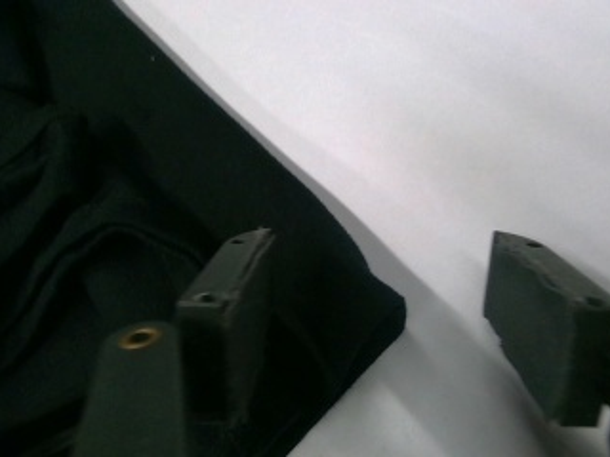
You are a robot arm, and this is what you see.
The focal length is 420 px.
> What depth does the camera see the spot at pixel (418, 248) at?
Roughly 12.0 cm from the viewpoint.
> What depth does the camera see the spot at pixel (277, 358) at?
Roughly 9.9 cm from the viewpoint.
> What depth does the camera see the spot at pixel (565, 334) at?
Roughly 6.3 cm from the viewpoint.
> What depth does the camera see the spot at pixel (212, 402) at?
Roughly 7.1 cm from the viewpoint.
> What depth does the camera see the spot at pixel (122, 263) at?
Roughly 14.2 cm from the viewpoint.
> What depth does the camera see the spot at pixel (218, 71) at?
Roughly 18.1 cm from the viewpoint.
